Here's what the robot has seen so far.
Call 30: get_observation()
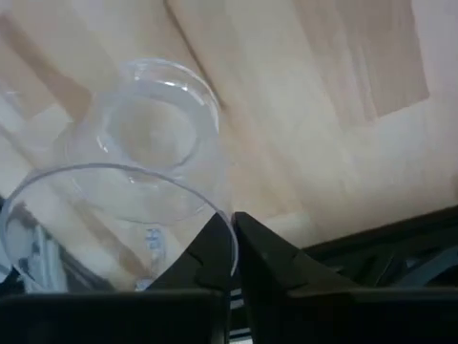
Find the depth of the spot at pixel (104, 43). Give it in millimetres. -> Roughly 155 mm
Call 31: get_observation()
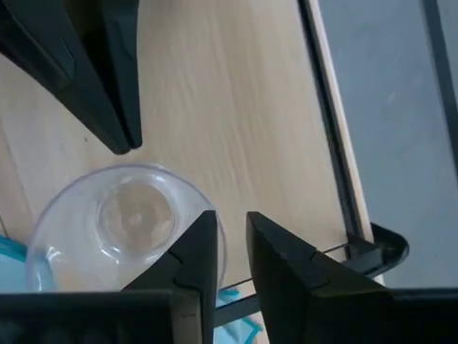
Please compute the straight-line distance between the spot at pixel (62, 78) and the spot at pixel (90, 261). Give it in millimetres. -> Roughly 116 mm
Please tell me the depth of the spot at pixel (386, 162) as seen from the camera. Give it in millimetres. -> Roughly 1272 mm
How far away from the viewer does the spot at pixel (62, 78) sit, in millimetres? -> Roughly 116 mm
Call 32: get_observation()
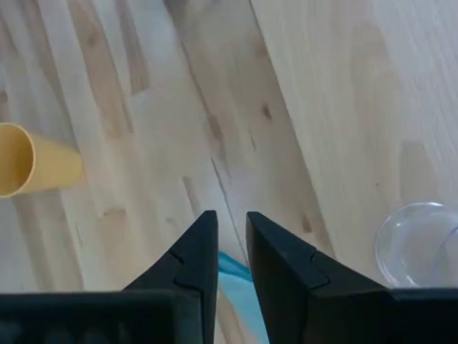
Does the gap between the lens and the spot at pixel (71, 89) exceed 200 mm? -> Yes
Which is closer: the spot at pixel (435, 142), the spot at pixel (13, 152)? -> The spot at pixel (435, 142)
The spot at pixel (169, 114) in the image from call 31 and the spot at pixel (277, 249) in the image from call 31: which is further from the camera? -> The spot at pixel (169, 114) in the image from call 31
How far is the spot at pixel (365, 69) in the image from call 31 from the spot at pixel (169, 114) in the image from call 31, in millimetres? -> Roughly 1222 mm
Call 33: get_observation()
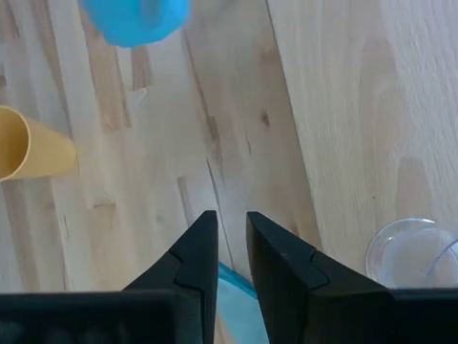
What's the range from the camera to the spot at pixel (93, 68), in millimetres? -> Roughly 424 mm
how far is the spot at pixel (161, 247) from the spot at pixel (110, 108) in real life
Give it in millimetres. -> Roughly 202 mm
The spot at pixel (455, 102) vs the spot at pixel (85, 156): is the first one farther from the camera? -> No
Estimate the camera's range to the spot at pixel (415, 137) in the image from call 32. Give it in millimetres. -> Roughly 228 mm
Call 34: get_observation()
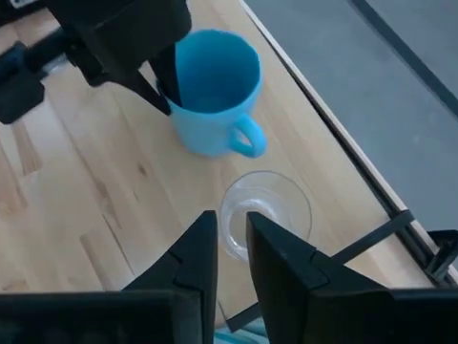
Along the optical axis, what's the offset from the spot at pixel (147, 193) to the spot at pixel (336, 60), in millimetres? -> Roughly 988 mm
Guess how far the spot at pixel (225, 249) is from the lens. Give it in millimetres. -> Roughly 312 mm
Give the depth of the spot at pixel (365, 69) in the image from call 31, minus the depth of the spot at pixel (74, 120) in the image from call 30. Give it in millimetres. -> 1037 mm
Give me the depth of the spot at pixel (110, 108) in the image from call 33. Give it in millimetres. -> Roughly 417 mm
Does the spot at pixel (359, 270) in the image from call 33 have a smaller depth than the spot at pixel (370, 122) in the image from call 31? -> Yes
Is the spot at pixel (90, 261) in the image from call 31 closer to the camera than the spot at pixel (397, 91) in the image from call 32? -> Yes
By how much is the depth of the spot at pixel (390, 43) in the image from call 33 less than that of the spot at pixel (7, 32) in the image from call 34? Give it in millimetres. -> 288 mm
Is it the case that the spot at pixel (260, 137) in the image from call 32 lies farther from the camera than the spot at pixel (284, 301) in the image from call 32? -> Yes
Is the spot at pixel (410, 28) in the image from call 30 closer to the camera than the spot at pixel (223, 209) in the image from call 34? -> Yes
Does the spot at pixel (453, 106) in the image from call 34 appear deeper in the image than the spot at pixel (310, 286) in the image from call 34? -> Yes
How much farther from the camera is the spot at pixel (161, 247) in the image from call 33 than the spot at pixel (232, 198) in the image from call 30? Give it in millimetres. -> 186 mm
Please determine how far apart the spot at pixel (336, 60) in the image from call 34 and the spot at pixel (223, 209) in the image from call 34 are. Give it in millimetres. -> Roughly 1356 mm
